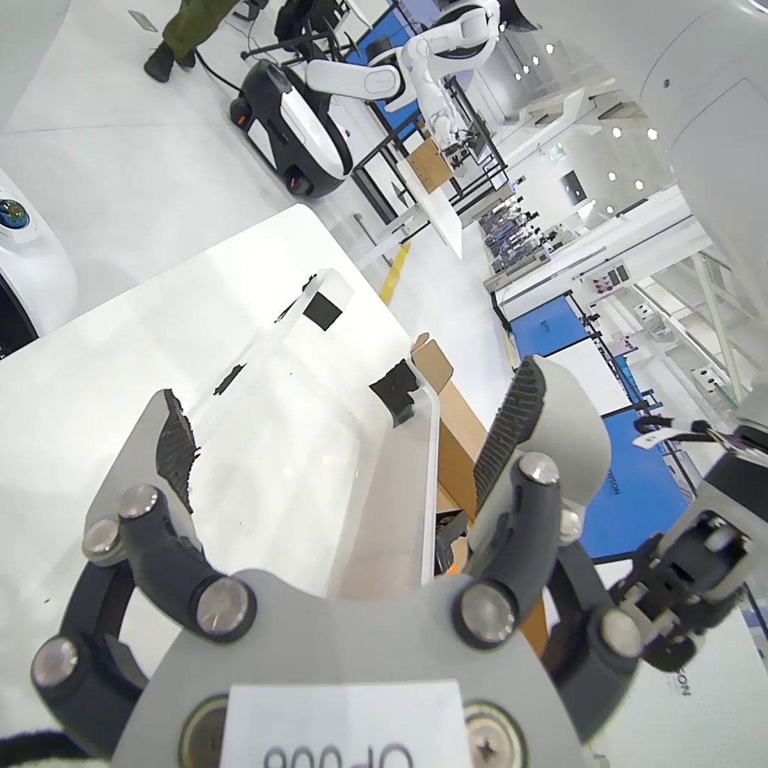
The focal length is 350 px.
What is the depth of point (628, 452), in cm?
308.3
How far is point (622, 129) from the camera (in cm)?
457.2
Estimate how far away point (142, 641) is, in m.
0.183
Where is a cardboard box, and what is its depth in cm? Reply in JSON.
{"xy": [425, 161], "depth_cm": 147.2}
